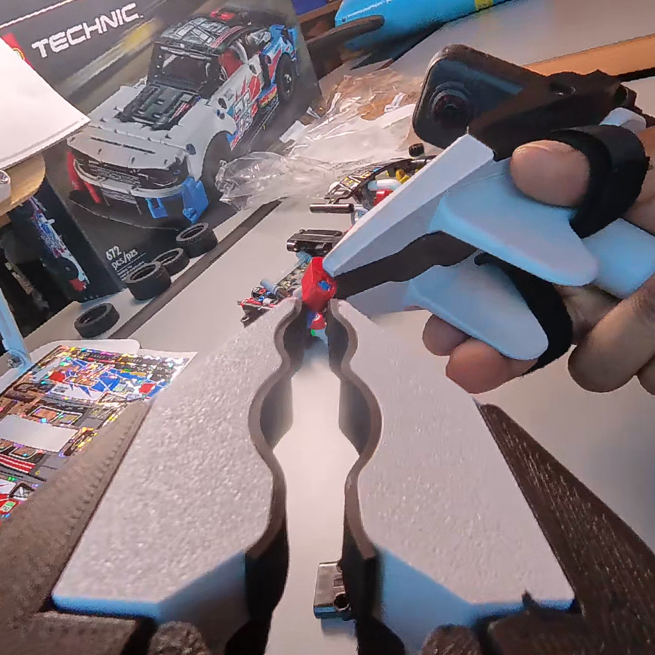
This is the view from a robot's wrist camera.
Which is at less depth: the spot at pixel (617, 289) or the spot at pixel (127, 433)?

the spot at pixel (127, 433)

If I'm looking through this camera, how far away is the sticker sheet @ (27, 435) in m?

0.394 metres

From where this photo was taken, how far away is the spot at pixel (410, 329) in m?

0.354 metres

What's the camera depth reading for the spot at pixel (332, 197) in m?

0.408 metres

Which is closer: the spot at pixel (165, 462), the spot at pixel (100, 309)?

the spot at pixel (165, 462)

What's the range from the camera to the spot at pixel (165, 105) in m?

0.600 metres

How far would I have to move to get from the spot at pixel (410, 329) to the sticker sheet @ (27, 435) in a straight line in m?

0.295 metres

